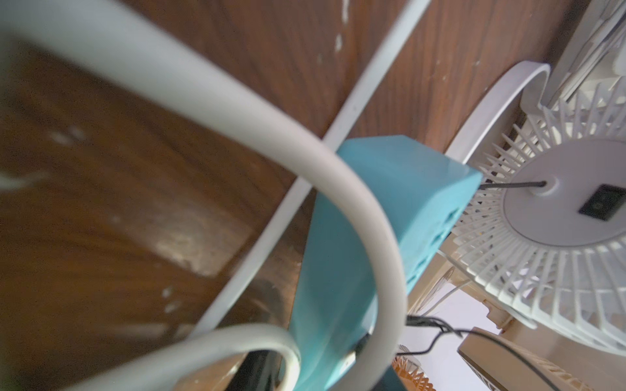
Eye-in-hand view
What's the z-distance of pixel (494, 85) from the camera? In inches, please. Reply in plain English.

The camera sees pixel (494, 85) at a depth of 4.8 in.

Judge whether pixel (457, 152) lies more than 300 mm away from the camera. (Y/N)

N.

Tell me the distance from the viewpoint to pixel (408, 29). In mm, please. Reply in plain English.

The estimated depth of pixel (408, 29) from the camera is 58 mm.

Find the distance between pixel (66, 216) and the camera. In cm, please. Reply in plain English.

Pixel (66, 216) has a depth from the camera of 3.7 cm.

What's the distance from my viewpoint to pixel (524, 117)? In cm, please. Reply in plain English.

Looking through the camera, pixel (524, 117) is about 17.4 cm away.

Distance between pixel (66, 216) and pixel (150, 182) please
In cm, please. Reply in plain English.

Pixel (66, 216) and pixel (150, 182) sit about 1.3 cm from each other.

